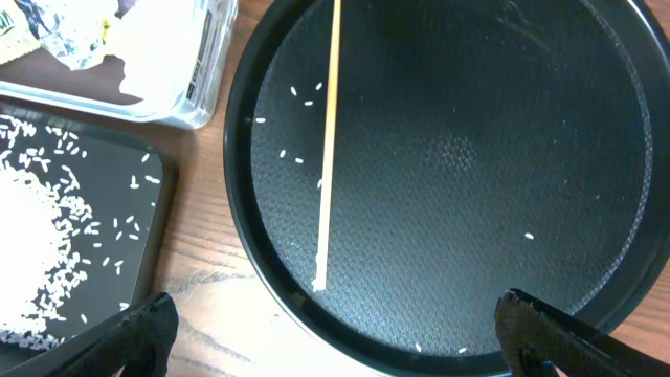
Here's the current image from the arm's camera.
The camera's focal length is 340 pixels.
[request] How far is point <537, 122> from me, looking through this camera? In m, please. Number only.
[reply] 0.274
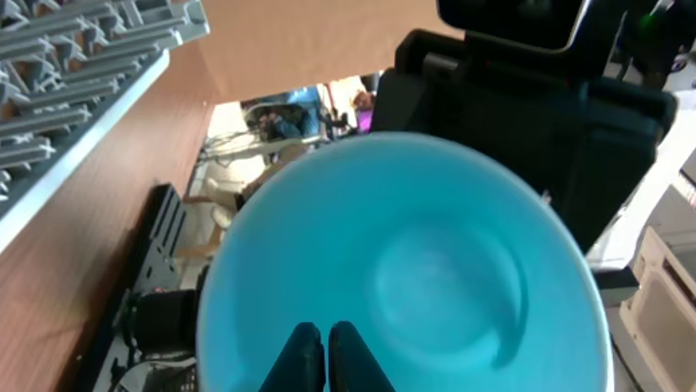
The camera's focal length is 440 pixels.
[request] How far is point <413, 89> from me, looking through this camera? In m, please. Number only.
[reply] 0.166
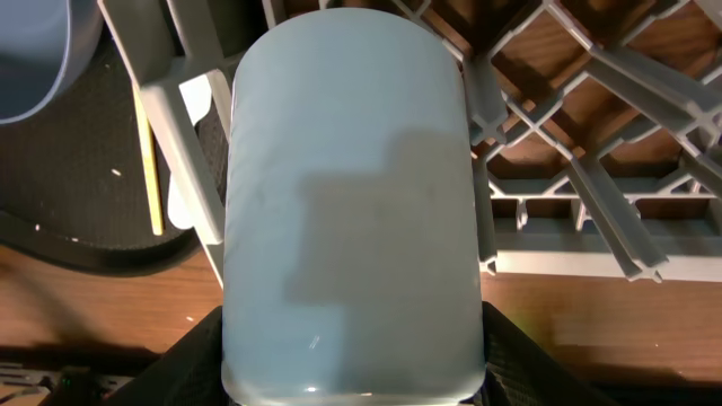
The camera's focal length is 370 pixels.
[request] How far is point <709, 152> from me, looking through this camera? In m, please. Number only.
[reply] 0.169
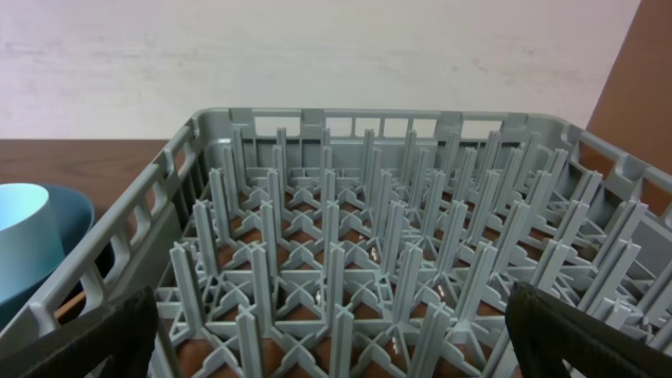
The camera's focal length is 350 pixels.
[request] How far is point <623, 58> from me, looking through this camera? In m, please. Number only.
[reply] 0.575
